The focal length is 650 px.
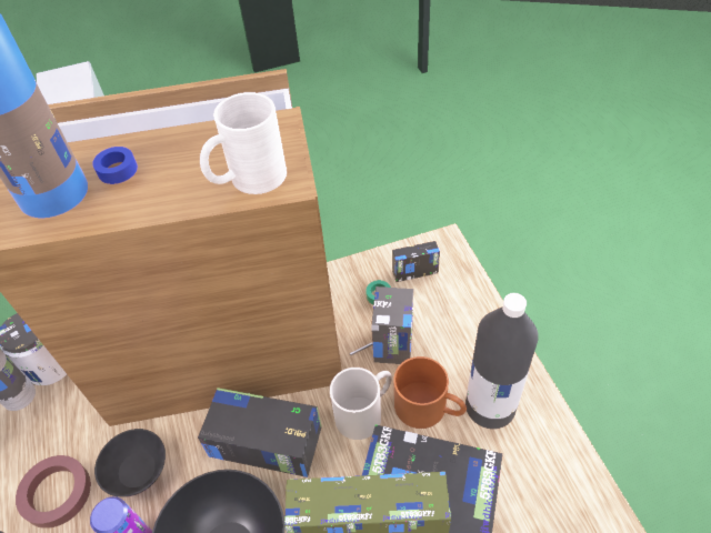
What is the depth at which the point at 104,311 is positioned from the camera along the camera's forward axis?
0.900 m

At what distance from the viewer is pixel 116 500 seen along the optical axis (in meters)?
0.925

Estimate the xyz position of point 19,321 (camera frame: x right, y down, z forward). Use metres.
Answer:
(-0.595, 0.097, 1.143)

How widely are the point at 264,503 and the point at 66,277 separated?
1.510 feet

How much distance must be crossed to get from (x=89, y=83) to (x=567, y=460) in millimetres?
2119

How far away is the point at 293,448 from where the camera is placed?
101.7 cm

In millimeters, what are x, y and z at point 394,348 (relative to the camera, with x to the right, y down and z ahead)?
(70, 145, 1149)

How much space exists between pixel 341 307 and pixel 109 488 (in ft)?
1.708

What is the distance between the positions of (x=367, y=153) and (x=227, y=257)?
200.0 centimetres

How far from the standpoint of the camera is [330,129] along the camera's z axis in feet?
9.529

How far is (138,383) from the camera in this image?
1055 mm

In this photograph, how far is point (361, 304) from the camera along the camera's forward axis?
1282 millimetres

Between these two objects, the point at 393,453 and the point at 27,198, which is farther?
the point at 393,453

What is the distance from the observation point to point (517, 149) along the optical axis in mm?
2754

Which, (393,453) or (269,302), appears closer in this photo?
(269,302)

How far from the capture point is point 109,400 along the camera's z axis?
3.540ft

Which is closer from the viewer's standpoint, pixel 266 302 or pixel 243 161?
pixel 243 161
